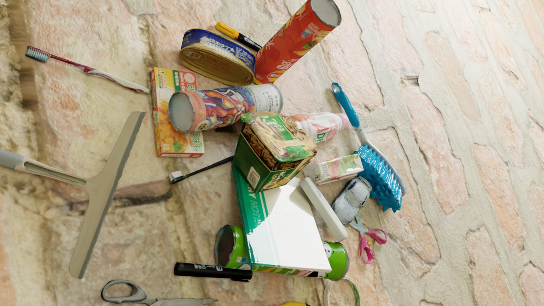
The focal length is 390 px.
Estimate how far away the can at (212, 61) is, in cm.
73.2
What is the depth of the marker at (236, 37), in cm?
81.8
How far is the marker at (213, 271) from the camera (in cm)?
62.7
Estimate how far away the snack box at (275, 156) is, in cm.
68.5
